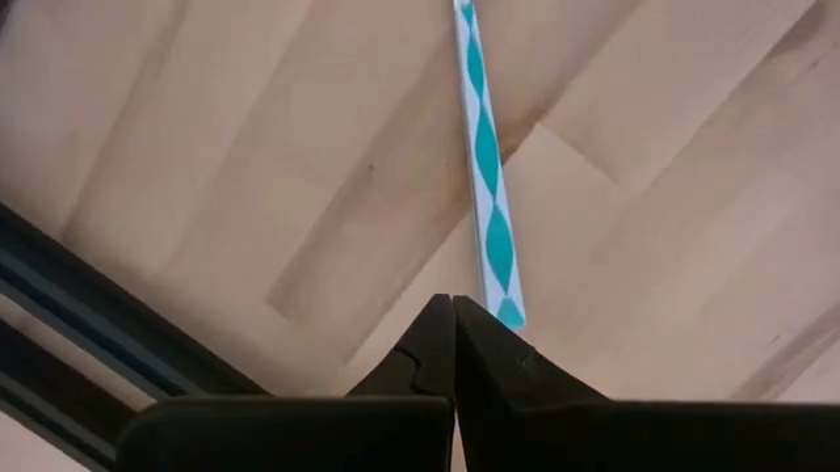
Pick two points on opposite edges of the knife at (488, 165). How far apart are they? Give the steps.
Actual size ≈ 1.1 cm
Opposite edges: (469, 169), (500, 164)
Apparent size = √((500 − 469)² + (169 − 164)²) = 31 px
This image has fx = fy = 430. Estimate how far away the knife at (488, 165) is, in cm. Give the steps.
Depth = focal length × actual size ÷ apparent size = 430 × 1.1 ÷ 31 = 15.3 cm
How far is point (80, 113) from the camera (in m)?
0.175
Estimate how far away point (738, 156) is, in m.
0.150
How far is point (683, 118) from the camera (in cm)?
14.9
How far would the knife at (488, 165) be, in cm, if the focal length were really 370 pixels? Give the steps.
Depth = focal length × actual size ÷ apparent size = 370 × 1.1 ÷ 31 = 13.1 cm
